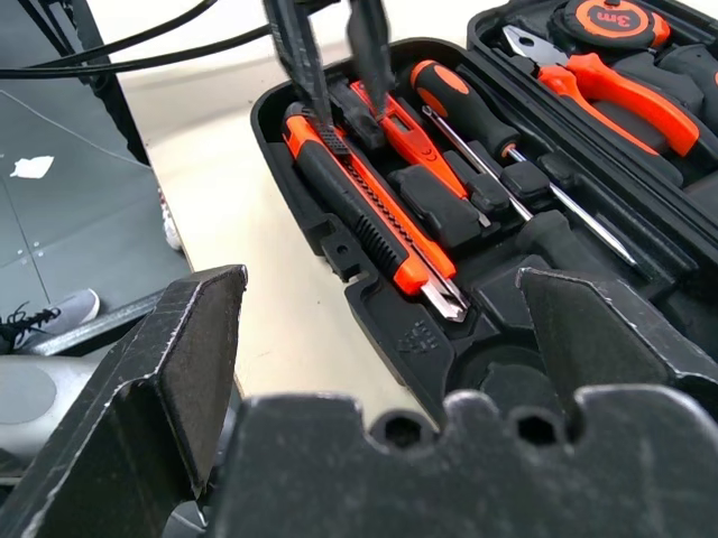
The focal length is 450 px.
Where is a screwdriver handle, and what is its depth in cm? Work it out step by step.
Pixel: (438, 84)
Opposite edges: (450, 122), (476, 93)
Apparent size = √((476 - 450)² + (122 - 93)²) = 39 px
Physical size ≈ 2.1 cm
Distance from the camera = focal length × physical size / apparent size = 450 × 2.1 / 39 = 24.2 cm
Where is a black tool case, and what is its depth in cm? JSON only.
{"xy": [489, 353], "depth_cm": 17.9}
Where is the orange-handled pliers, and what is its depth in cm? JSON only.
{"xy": [581, 79], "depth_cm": 25.8}
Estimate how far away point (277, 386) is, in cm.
19.2
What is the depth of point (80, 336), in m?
0.86
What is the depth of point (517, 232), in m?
0.22
